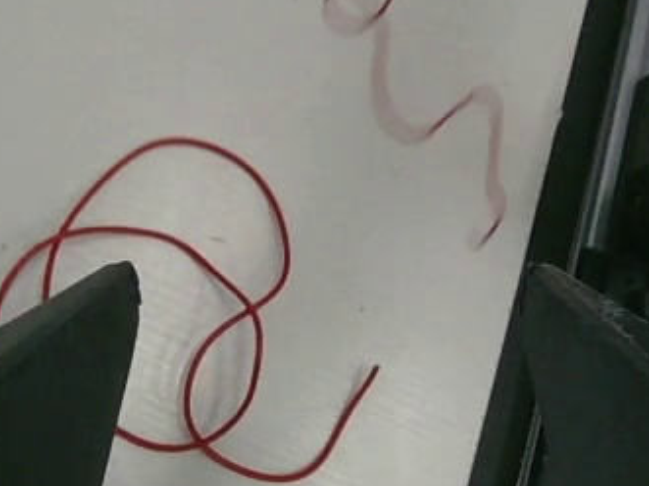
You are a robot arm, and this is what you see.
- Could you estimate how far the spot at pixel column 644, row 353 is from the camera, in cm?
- approx. 9.7 cm
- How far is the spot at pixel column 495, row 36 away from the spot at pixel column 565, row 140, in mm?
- approx. 80 mm
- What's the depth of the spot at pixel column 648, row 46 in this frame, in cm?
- approx. 51.8 cm
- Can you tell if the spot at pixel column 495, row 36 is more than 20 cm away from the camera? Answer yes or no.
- yes
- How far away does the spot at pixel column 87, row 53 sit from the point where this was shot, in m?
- approx. 0.396 m
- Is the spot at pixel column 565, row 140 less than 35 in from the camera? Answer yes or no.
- yes
